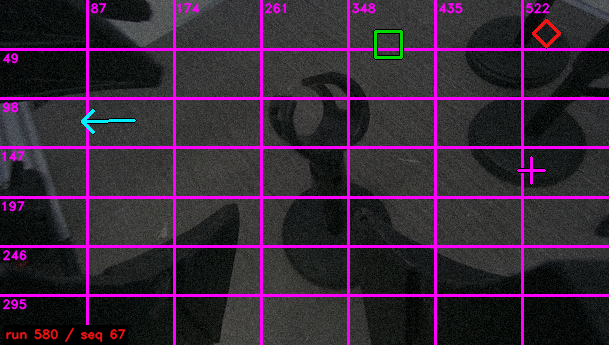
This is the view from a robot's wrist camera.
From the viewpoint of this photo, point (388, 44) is 0.431 meters away.
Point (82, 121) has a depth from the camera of 0.454 meters.
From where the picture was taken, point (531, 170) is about 0.309 meters away.
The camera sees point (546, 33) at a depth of 0.375 meters.
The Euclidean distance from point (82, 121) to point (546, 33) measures 0.635 meters.
